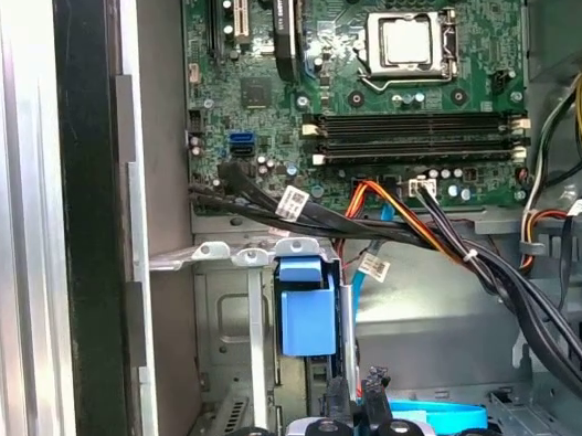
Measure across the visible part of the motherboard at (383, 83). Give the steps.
True size ≈ 24.4 cm
Endpoints: (188, 83), (524, 83)
Size in the image = 524 - 188 = 336 px
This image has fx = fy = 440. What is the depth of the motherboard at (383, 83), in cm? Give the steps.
Depth = focal length * true size / size in the image = 440 * 24.4 / 336 = 32.0 cm
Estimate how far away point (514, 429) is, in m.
0.286
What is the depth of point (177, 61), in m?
0.294
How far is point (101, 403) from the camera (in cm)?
15.6
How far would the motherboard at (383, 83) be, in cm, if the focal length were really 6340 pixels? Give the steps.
Depth = focal length * true size / size in the image = 6340 * 24.4 / 336 = 460.4 cm
